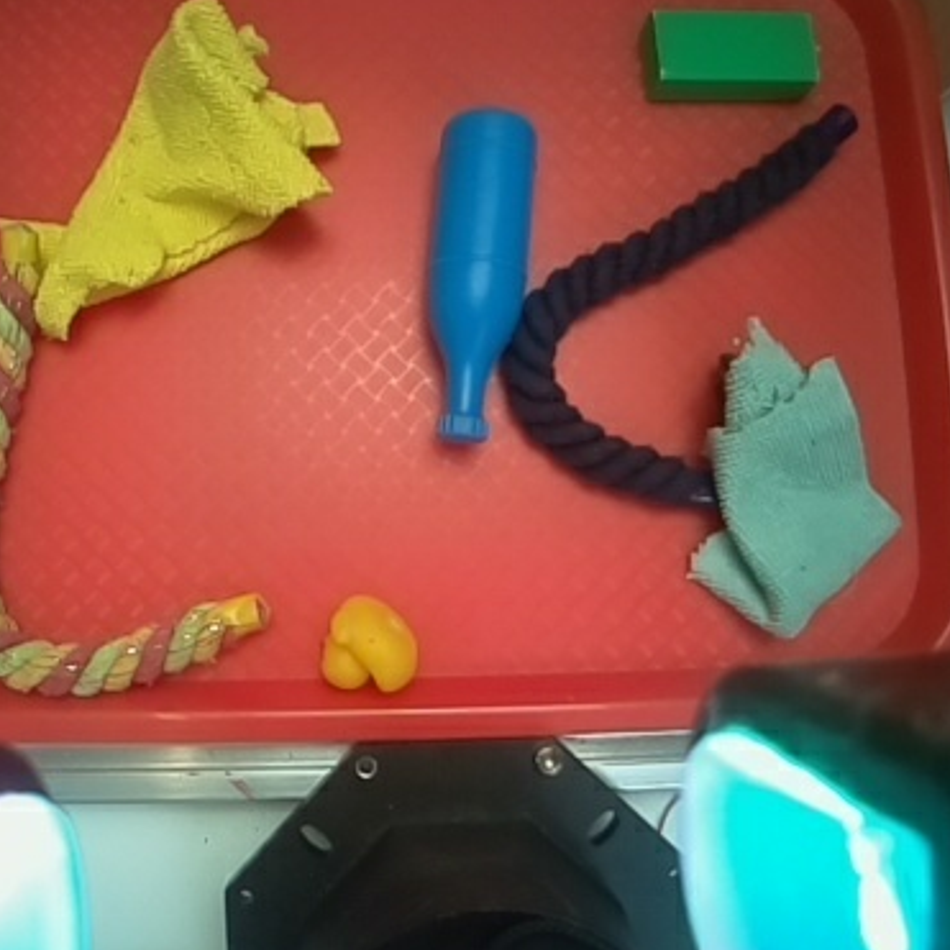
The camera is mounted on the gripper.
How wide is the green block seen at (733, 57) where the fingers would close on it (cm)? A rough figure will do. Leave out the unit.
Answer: 3
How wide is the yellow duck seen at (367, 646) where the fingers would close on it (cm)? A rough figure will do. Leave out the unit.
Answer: 3
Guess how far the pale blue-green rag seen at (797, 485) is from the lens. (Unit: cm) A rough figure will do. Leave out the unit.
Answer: 27
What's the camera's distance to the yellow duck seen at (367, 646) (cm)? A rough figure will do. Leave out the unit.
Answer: 26
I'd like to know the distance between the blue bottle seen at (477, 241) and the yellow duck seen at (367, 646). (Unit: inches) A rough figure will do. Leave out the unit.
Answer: 5
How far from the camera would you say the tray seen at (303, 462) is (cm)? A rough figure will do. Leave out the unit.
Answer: 28
